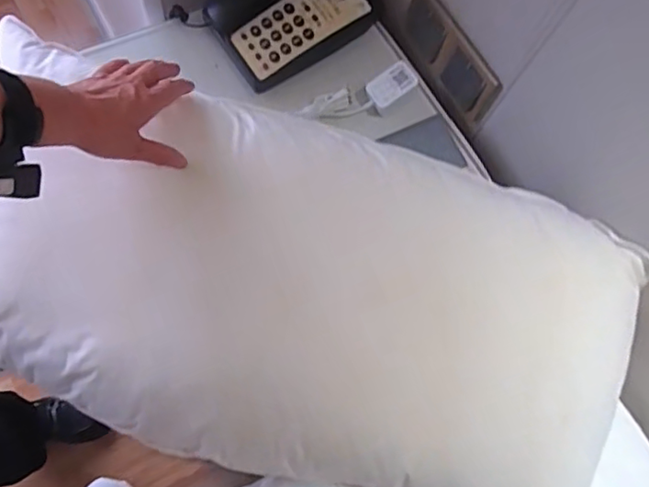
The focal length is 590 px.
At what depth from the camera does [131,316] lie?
1.903 ft

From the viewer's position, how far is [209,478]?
1172mm

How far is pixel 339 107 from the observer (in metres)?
0.818

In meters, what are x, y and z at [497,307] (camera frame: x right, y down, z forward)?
(0.167, 0.063, 0.597)

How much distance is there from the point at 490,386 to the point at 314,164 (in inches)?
10.81

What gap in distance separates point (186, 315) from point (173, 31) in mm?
460

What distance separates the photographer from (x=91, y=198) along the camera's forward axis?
1.884ft

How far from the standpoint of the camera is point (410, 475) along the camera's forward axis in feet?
1.854

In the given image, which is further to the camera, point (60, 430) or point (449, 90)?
point (60, 430)

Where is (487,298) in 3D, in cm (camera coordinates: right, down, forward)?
(15.8, 5.5, 60.0)

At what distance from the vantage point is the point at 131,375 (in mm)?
568

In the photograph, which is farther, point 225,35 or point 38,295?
point 225,35

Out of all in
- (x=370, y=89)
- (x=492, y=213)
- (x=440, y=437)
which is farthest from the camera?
(x=370, y=89)

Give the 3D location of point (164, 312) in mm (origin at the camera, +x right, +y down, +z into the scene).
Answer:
(-164, 71, 584)

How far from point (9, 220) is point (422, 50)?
1.885ft

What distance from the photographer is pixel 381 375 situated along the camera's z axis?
57.7cm

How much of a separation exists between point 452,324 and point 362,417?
0.413 feet

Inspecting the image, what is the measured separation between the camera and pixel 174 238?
1.941 ft

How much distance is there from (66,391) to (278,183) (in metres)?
0.325

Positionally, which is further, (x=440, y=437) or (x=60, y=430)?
(x=60, y=430)

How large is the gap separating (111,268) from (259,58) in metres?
0.379

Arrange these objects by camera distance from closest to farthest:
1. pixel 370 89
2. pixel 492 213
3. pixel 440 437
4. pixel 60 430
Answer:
pixel 440 437 < pixel 492 213 < pixel 370 89 < pixel 60 430

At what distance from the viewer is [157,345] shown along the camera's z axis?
0.578 meters
